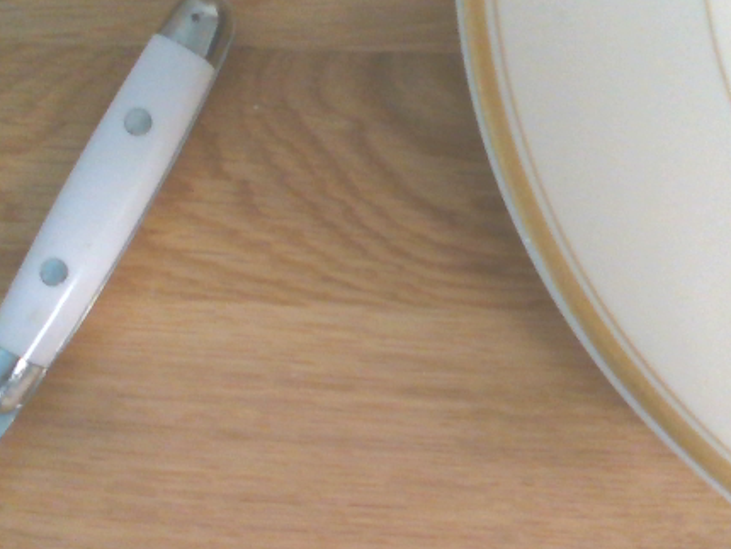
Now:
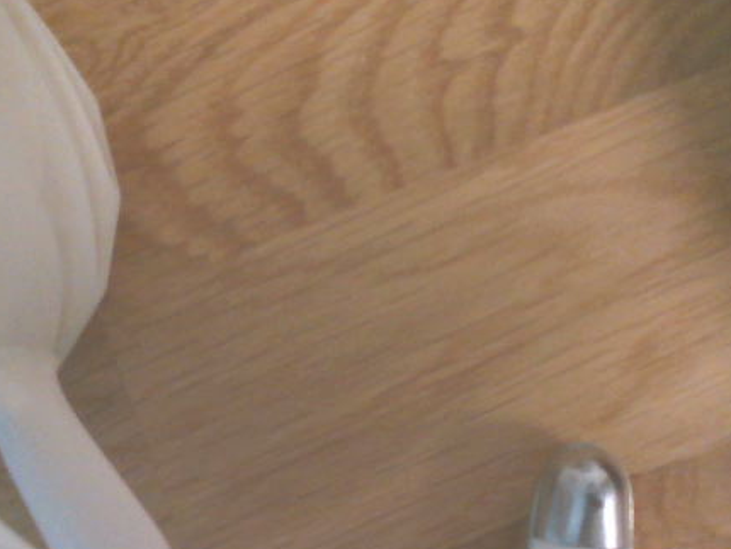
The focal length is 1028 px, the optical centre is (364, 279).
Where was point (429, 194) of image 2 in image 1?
out of view
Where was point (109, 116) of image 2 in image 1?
out of view
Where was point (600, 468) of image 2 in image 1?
[216, 8]
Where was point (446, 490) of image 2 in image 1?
[123, 7]
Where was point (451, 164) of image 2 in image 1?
out of view
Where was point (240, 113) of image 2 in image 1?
out of view
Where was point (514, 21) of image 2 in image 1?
out of view
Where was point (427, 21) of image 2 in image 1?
out of view
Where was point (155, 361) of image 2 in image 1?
out of view
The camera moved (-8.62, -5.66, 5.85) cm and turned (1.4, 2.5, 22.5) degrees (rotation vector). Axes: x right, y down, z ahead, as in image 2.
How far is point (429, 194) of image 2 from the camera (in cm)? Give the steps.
Match in image 1: out of view, so can't triangulate
Depth ≈ 15.3 cm
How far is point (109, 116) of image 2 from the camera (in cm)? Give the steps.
Match in image 1: out of view, so can't triangulate
Depth ≈ 15.4 cm
